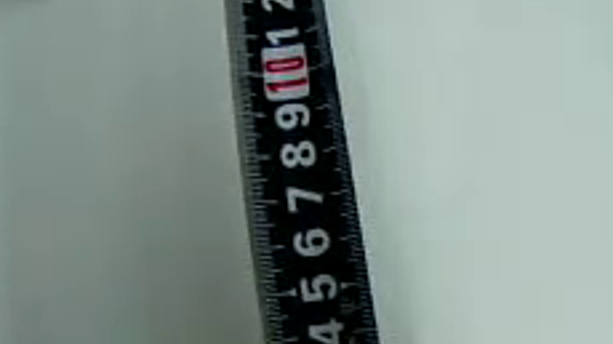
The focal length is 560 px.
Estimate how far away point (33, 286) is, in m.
0.14
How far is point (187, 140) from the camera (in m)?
0.14
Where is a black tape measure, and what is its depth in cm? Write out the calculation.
Location: (302, 201)
Edges: (247, 174), (347, 157)
Size in pixels = sqrt((347 - 247)**2 + (174 - 157)**2) = 101 px
True size ~ 2.1 cm
Distance = focal length * true size / size in pixels = 560 * 2.1 / 101 = 11.6 cm
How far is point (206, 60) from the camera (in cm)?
14.4
